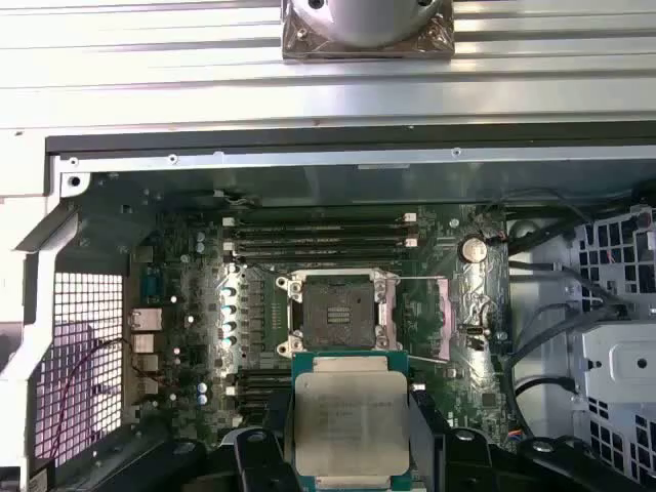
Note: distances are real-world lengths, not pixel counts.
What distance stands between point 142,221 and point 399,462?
228 millimetres

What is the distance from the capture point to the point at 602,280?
0.314 m

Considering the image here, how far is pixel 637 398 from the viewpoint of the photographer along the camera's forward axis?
0.817ft

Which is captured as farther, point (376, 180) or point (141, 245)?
point (141, 245)

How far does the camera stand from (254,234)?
13.44 inches

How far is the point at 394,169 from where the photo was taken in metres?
0.247

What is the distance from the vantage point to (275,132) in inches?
7.79

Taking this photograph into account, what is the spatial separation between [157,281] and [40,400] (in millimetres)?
137

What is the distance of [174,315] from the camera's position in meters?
0.339

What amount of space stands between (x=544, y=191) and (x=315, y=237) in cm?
18.0

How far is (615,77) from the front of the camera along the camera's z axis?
36.1 centimetres

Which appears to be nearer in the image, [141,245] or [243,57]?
[141,245]

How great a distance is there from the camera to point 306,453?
0.156 metres

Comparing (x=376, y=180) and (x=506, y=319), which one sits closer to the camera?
(x=376, y=180)

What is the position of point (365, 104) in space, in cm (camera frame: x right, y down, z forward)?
(3.7, -13.5, 37.3)

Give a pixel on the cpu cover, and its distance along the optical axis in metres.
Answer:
(444, 306), 0.336 metres

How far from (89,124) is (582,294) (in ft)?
1.517

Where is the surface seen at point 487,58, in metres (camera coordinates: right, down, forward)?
(0.150, -0.178, 0.374)
